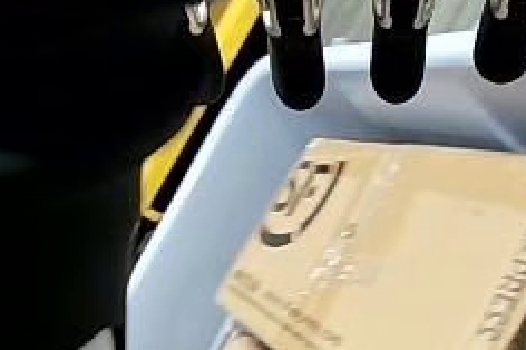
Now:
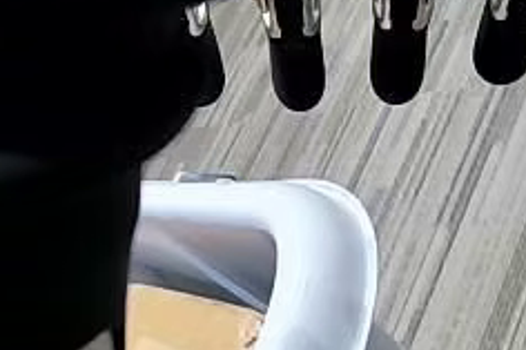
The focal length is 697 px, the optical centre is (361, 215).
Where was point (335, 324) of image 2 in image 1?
out of view
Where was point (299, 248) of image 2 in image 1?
out of view
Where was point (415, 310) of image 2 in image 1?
out of view
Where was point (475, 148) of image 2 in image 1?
out of view
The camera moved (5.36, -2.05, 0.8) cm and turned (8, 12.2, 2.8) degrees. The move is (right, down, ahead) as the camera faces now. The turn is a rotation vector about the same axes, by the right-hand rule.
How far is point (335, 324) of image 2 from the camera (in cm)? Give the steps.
Same point in image 1: out of view, so can't triangulate
Estimated depth ~ 16.7 cm
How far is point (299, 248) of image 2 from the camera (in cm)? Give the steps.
Same point in image 1: out of view, so can't triangulate
Estimated depth ~ 18.1 cm
